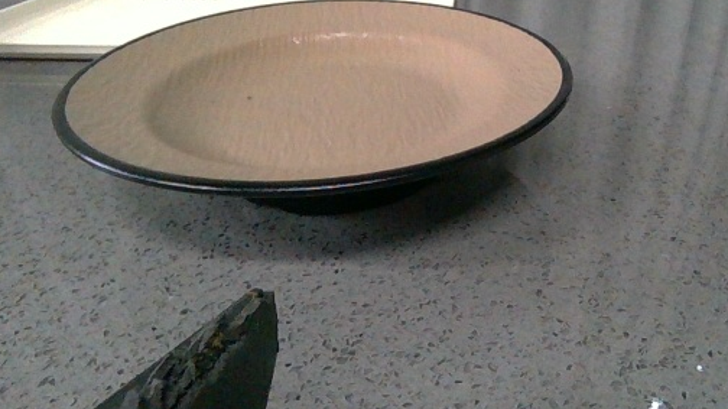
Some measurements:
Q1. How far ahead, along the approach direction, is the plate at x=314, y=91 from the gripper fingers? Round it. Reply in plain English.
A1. The approach-axis offset between the TCP and the plate at x=314, y=91 is 22 cm.

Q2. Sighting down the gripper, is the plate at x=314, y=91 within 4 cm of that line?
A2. no

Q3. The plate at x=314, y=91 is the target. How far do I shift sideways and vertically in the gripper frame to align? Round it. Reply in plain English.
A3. To center the plate at x=314, y=91 on the tool axis, the gripper moves 8 cm left and 5 cm down.

